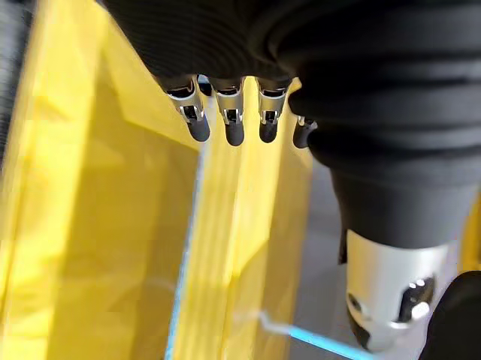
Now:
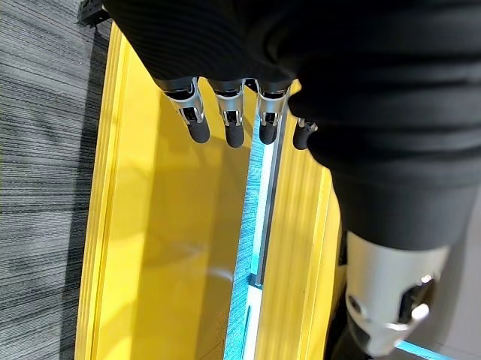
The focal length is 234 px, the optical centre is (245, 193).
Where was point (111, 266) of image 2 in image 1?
[20, 278]
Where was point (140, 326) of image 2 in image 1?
[58, 347]
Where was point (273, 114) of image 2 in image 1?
on the gripper
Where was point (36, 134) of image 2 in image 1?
out of view
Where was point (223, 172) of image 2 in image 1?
[166, 176]
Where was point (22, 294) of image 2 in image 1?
out of view
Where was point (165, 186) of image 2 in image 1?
[95, 188]
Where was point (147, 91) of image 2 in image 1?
[76, 82]
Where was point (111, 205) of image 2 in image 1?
[22, 207]
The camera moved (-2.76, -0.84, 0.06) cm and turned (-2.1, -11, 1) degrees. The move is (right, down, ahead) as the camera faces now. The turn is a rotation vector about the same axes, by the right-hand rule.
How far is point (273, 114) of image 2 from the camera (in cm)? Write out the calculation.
In image 1: it moves with the camera, so can't triangulate
Estimated depth ≈ 15.1 cm
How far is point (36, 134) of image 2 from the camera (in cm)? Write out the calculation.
In image 1: out of view, so can't triangulate
Estimated depth ≈ 44.8 cm
